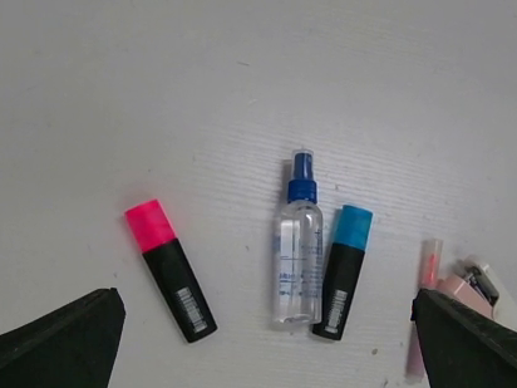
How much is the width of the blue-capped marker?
2.5cm
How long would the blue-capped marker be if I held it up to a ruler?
10.4cm
